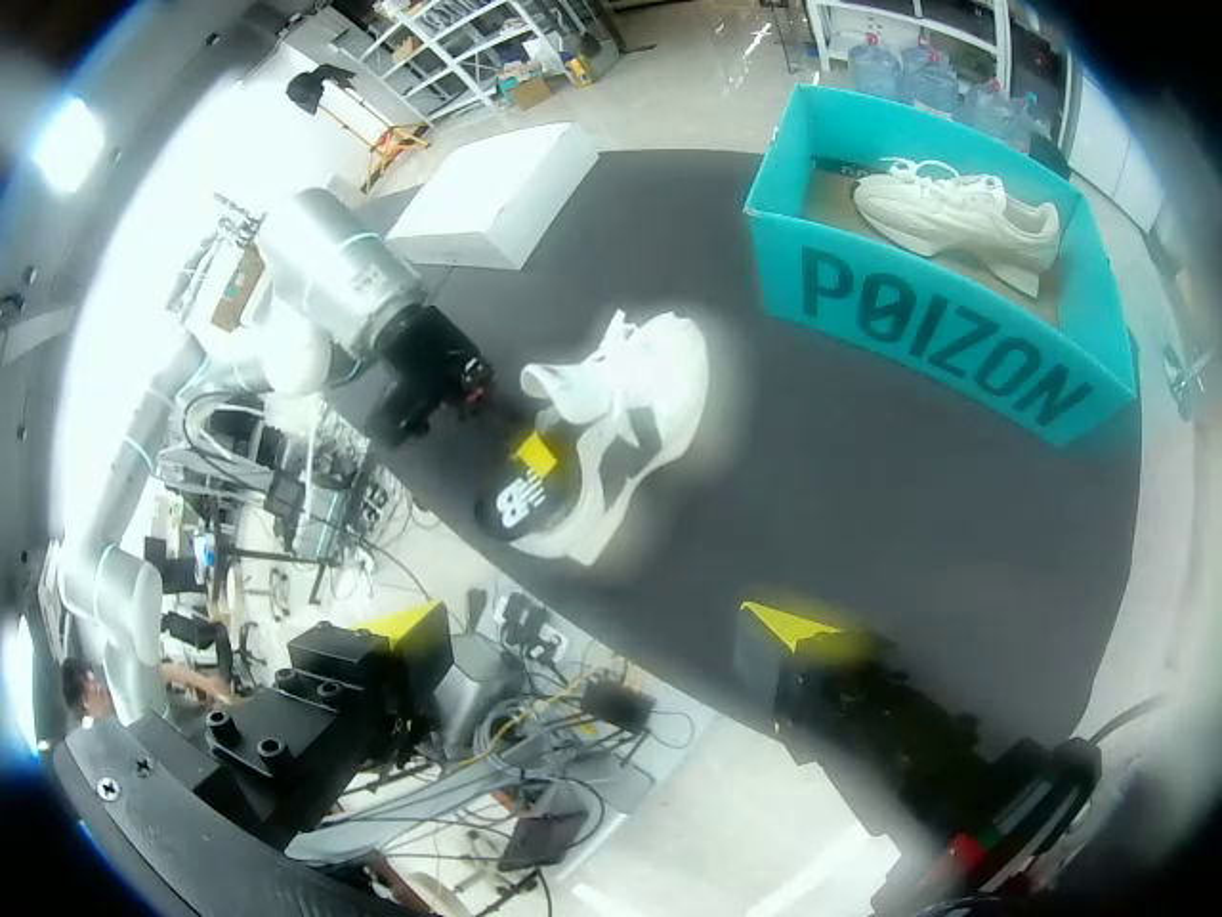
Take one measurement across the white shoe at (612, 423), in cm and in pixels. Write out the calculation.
True size ~ 23.5 cm
Edge pixels: (606, 544), (619, 311)
Apparent size = sqrt((619 - 606)**2 + (544 - 311)**2) = 233 px
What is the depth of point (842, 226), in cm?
36.7
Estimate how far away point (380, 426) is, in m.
0.288
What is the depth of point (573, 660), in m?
1.074
